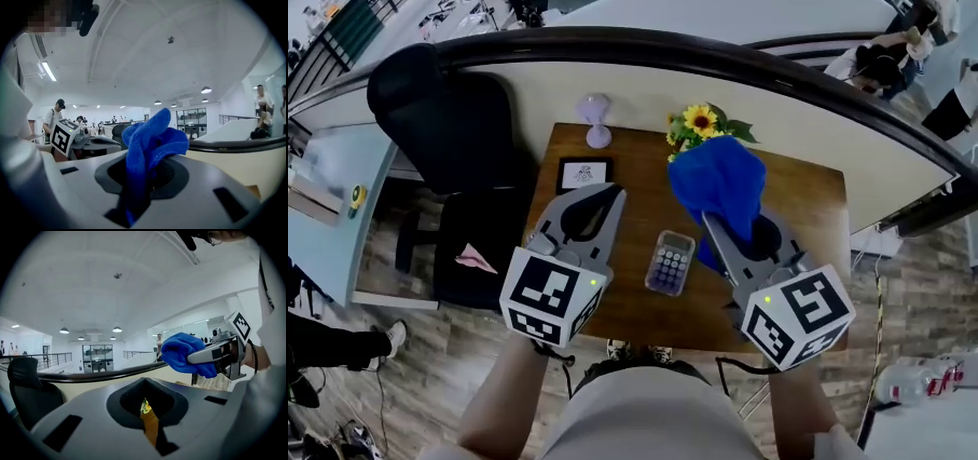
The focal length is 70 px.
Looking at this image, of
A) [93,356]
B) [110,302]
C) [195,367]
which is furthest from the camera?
[93,356]

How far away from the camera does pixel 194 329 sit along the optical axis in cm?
310.5

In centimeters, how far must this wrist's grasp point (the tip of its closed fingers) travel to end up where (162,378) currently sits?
65.2

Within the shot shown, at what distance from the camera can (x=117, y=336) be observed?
5923 mm

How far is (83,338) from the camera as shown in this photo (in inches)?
173.35

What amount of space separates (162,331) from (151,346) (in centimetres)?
152.2

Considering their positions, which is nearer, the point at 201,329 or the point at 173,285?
the point at 173,285

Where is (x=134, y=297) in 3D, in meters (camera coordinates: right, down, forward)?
(-0.454, -2.193, 2.726)

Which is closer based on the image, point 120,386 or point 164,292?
point 120,386

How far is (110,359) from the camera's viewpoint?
600.5cm

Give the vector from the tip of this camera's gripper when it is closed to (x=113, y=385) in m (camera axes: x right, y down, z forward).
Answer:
(-0.047, -0.001, -0.036)

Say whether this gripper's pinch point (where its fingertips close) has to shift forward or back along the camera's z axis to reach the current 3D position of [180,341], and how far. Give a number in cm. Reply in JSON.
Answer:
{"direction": "forward", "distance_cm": 4.3}

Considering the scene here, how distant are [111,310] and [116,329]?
1107 mm

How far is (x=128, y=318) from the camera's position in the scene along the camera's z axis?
4.335 meters

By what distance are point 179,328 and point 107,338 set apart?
19.403 ft

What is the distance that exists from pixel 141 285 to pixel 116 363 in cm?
614.2

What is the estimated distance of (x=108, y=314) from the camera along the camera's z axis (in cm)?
357.9

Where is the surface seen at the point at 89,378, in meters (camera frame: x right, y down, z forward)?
(-0.375, 0.230, 0.356)

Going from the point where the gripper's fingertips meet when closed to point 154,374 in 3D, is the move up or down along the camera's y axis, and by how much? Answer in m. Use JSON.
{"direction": "down", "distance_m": 0.223}

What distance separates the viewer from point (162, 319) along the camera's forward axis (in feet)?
7.636

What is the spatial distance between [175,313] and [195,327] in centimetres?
212.8

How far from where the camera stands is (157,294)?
2.384 meters

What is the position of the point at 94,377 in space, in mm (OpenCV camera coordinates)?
(-345, 227, 385)

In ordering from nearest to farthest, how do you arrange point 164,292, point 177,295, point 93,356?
point 177,295
point 164,292
point 93,356

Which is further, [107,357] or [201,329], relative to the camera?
[107,357]

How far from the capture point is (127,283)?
1968 mm

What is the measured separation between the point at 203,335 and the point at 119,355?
655.2 centimetres
